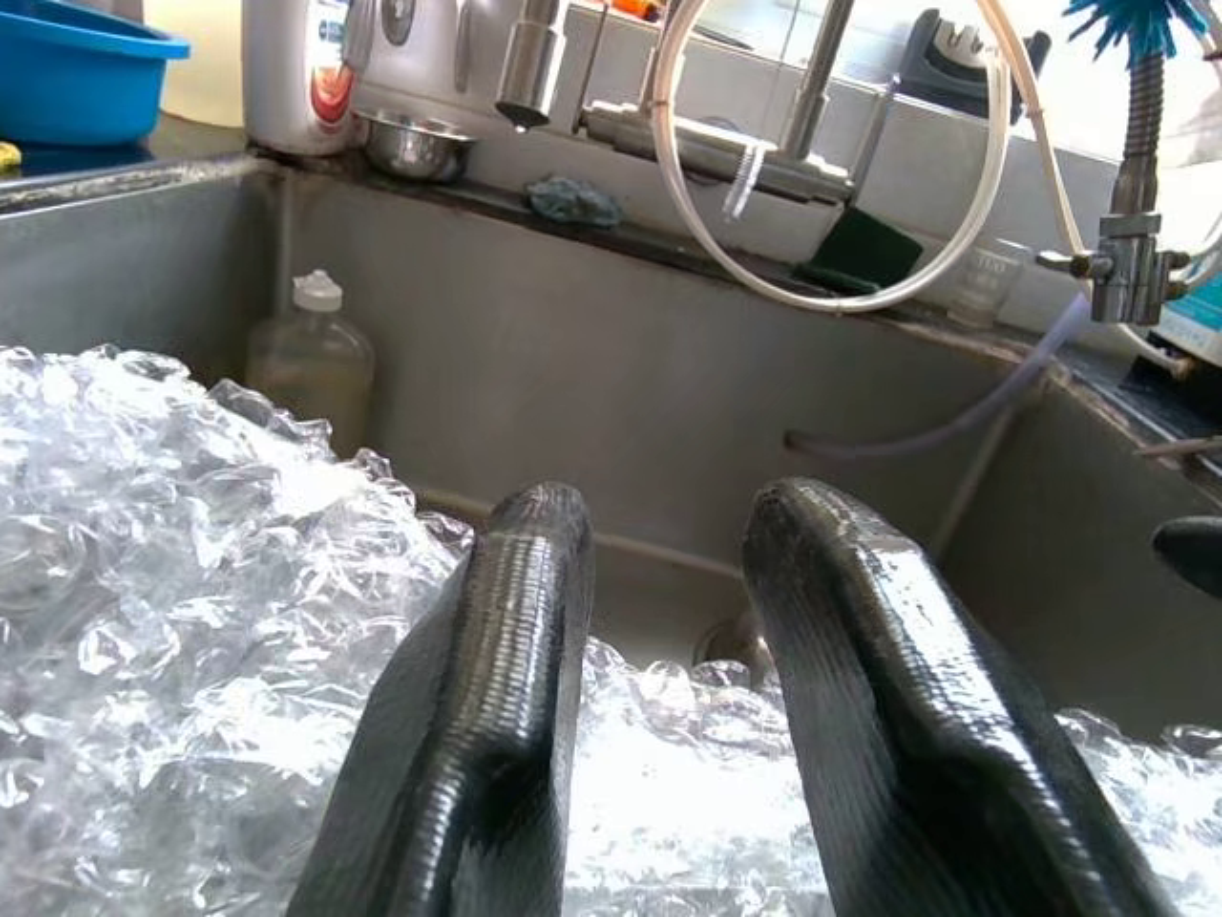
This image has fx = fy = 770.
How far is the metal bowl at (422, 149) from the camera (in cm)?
49.1
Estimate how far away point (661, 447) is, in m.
0.574
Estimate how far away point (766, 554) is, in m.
0.096
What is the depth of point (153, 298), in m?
0.402
